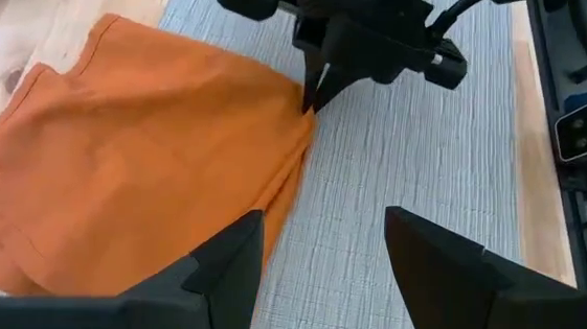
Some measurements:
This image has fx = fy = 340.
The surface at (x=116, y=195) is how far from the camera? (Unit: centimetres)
Around 25.3 centimetres.
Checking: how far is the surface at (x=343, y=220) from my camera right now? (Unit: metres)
0.278 metres.
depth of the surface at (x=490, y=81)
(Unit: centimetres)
I'd estimate 34.1 centimetres.
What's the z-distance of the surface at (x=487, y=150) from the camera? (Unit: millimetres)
Approximately 312 millimetres.
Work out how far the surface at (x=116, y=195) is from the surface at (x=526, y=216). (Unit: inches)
Around 13.4 inches, point to point.
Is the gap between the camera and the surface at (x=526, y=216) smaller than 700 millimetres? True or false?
true
